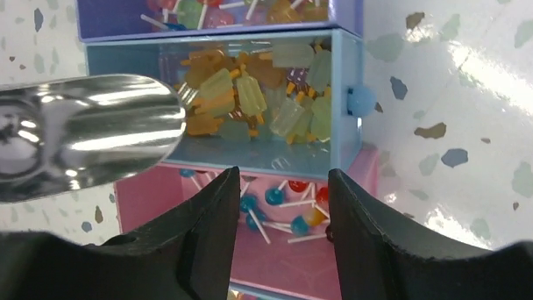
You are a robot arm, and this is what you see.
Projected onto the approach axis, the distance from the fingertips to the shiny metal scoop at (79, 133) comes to 3.1 centimeters.
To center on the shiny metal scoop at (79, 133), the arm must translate left.
